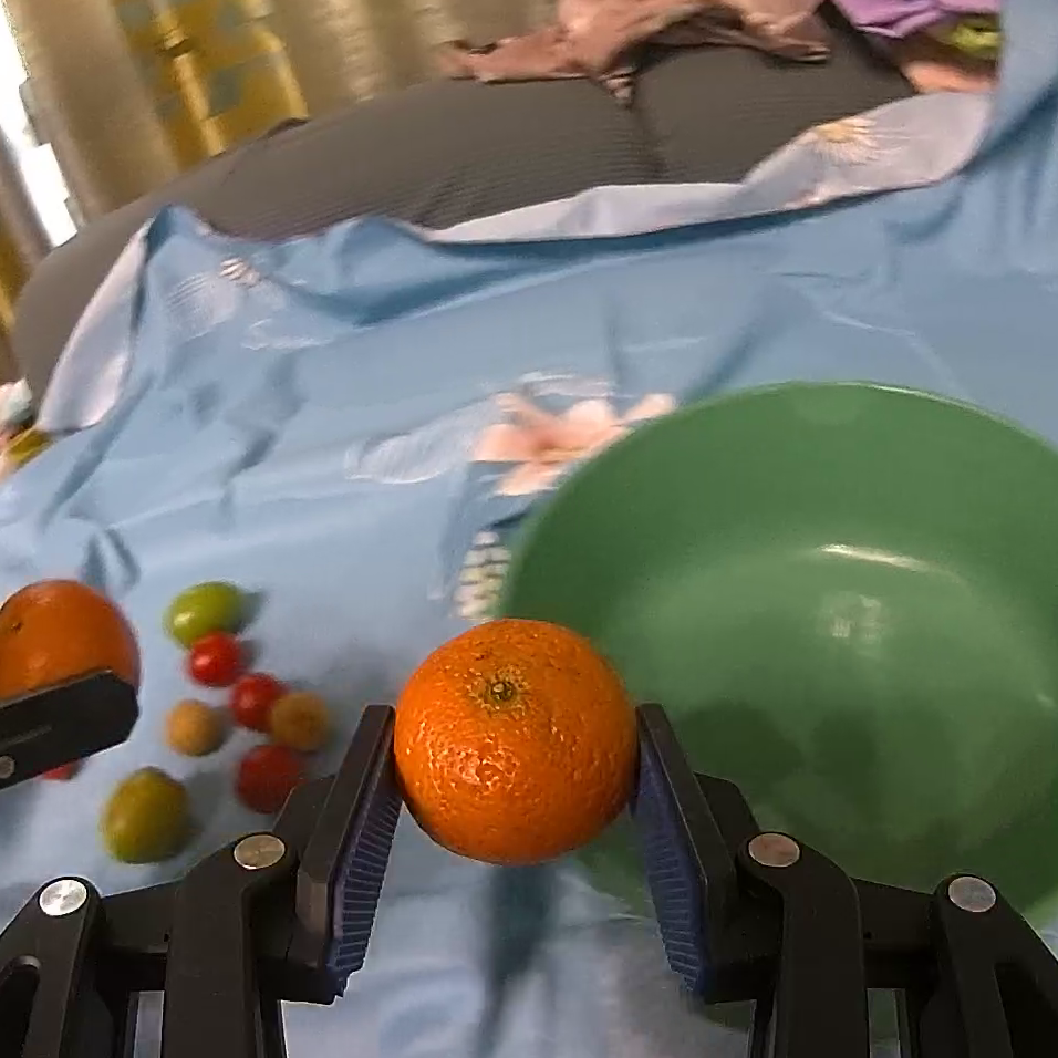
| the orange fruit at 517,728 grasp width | 4 centimeters |
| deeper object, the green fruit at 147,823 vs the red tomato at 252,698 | the red tomato |
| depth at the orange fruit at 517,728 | 10 centimeters |
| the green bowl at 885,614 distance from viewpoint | 23 centimeters |
